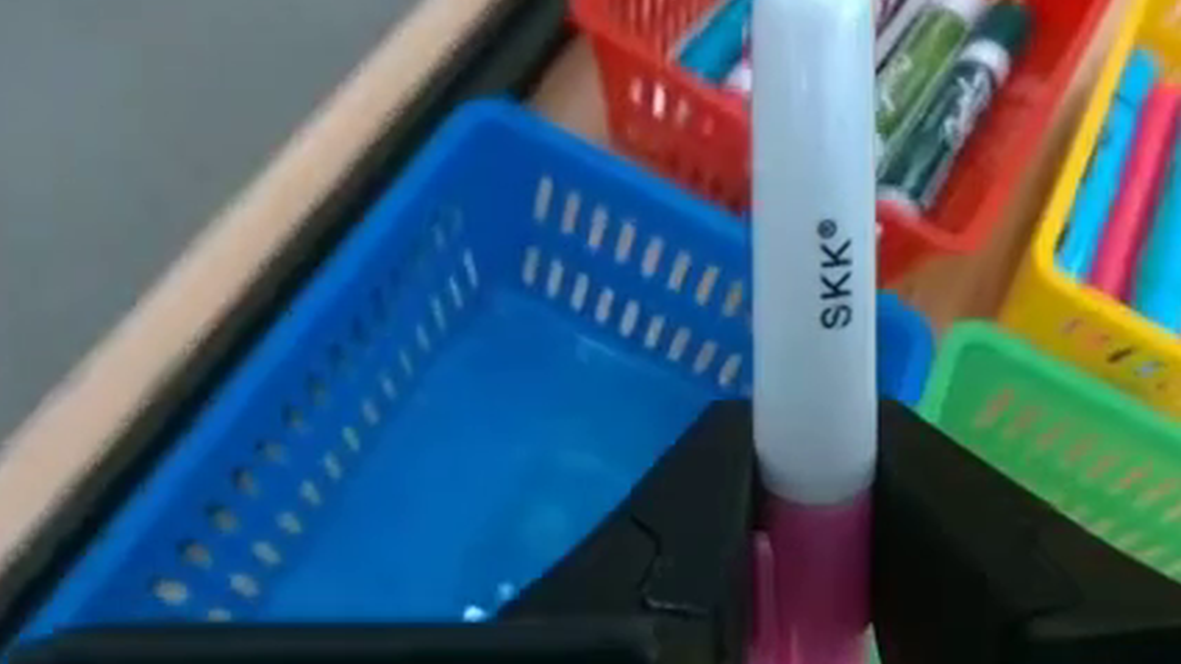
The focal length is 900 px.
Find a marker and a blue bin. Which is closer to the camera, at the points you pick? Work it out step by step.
Marker: pixel (815, 412), depth: about 8.3 cm
Blue bin: pixel (501, 351), depth: about 22.5 cm
Compare the depths: 8.3 < 22.5
Closer: marker
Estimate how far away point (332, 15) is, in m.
1.281
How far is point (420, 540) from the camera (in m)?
0.200
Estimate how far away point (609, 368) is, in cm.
22.9
